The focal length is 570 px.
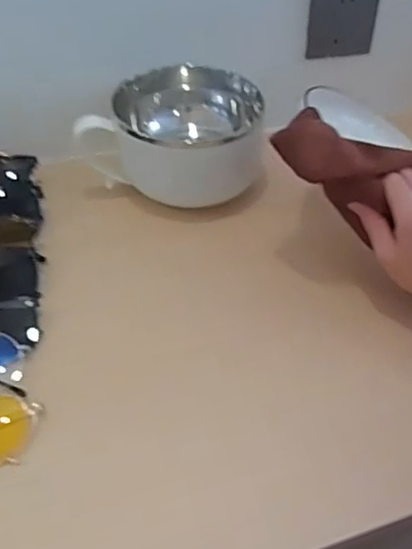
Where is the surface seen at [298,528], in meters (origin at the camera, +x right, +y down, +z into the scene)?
(0.086, 0.235, 0.509)

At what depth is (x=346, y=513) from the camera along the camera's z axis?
50.0 centimetres

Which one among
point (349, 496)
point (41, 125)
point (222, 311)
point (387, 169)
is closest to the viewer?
point (387, 169)

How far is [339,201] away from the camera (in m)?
0.481

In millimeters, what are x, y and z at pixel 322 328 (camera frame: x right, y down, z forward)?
(113, 53, 535)

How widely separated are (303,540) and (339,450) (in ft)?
0.287

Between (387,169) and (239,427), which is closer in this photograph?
(387,169)

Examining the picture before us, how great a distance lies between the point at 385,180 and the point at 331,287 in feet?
0.403

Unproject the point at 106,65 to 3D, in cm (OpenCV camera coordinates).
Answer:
(-11.6, -25.2, 71.8)

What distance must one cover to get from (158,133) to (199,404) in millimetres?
285

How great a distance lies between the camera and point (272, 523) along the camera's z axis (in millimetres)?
517

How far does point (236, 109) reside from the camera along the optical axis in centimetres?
60.5

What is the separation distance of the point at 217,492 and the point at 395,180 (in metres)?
0.328

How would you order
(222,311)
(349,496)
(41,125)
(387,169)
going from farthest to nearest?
(41,125), (222,311), (349,496), (387,169)

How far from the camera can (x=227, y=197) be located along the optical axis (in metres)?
0.579

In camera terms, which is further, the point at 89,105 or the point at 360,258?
the point at 89,105

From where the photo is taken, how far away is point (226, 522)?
521mm

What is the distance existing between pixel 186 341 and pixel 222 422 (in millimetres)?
87

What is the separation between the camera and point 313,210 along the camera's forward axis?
0.549 metres

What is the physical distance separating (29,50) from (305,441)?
21.13 inches

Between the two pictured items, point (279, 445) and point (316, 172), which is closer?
point (316, 172)

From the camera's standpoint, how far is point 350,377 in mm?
520

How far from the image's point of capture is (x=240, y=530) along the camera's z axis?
0.518 metres
